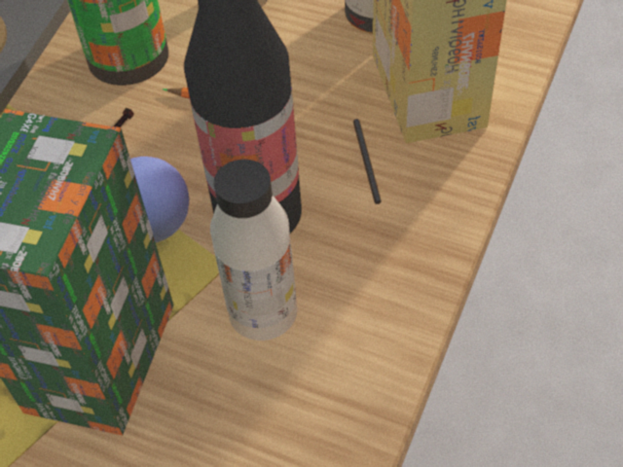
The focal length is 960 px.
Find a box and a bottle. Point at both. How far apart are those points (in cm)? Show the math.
Box: pixel (75, 272), depth ~ 45.2 cm
Bottle: pixel (253, 251), depth ~ 51.9 cm
Offset across the image ~ 8.0 cm
Depth offset = 51.9 - 45.2 = 6.7 cm
Straight-line distance = sqrt(offset across the image**2 + depth offset**2) = sqrt(8.0**2 + 6.7**2) = 10.4 cm
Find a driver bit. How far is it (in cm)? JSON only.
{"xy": [367, 161], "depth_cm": 66.9}
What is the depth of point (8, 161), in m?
0.465
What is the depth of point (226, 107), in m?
0.530
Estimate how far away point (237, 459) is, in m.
0.547
